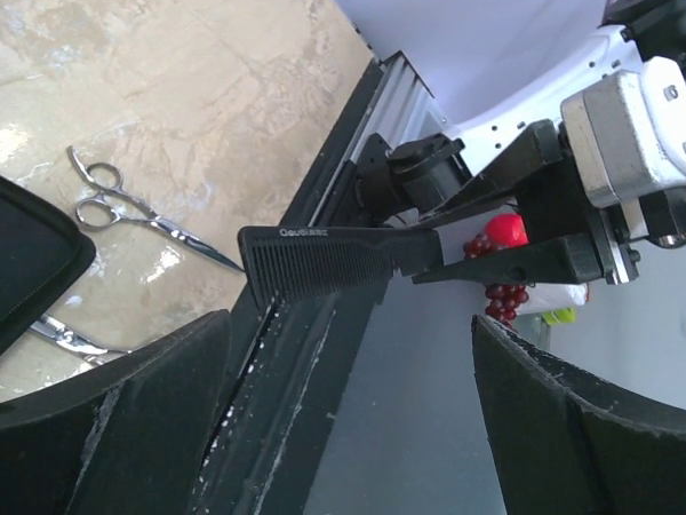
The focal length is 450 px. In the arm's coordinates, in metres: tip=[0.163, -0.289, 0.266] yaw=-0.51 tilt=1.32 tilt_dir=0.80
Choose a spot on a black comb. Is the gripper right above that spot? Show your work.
Black comb: pixel (311, 262)
Spot straight below the gripper: (102, 367)
Gap right in the picture ≈ 0.007 m
Gap up in the picture ≈ 0.028 m
Picture right, in the arm's axes = (cos(yaw), sin(yaw)) = (cos(-0.51), sin(-0.51)) = (0.873, -0.488)
Picture up, in the arm's axes = (-sin(yaw), cos(yaw)) = (0.488, 0.873)
Move = gap right × picture right + gap up × picture up = 0.007 × (0.873, -0.488) + 0.028 × (0.488, 0.873) = (0.020, 0.021) m
Goal = tip + move = (0.163, -0.289) + (0.020, 0.021) = (0.183, -0.268) m
Distance to move = √(0.020² + 0.021²) = 0.029 m
Lined up (within 0.02 m)? 0.029 ≥ 0.02, so no
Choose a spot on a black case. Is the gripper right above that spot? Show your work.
Black case: pixel (47, 254)
Spot straight below the gripper: (102, 367)
Gap right in the picture ≈ -0.056 m
Gap up in the picture ≈ 0.058 m
Picture right, in the arm's axes = (cos(yaw), sin(yaw)) = (cos(-0.51), sin(-0.51)) = (0.873, -0.488)
Picture up, in the arm's axes = (-sin(yaw), cos(yaw)) = (0.488, 0.873)
Move = gap right × picture right + gap up × picture up = -0.056 × (0.873, -0.488) + 0.058 × (0.488, 0.873) = (-0.021, 0.078) m
Goal = tip + move = (0.163, -0.289) + (-0.021, 0.078) = (0.142, -0.211) m
Distance to move = √((-0.021)² + 0.078²) = 0.081 m
Lined up (within 0.02 m)? 0.081 ≥ 0.02, so no
